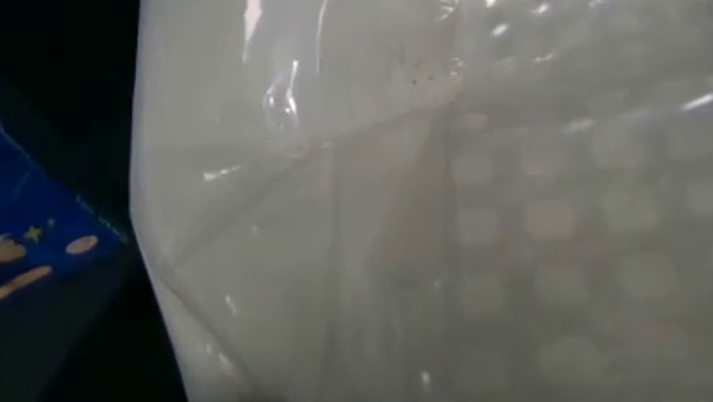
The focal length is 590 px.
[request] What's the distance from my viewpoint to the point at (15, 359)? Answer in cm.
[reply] Close to 33 cm.
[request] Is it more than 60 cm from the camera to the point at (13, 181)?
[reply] No
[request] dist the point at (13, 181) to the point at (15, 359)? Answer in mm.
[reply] I'd say 130 mm.
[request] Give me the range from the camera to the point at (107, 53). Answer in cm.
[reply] I'd estimate 43 cm.
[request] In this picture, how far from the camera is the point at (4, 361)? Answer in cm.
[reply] Roughly 33 cm.
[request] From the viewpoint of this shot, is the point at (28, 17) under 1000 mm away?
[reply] Yes
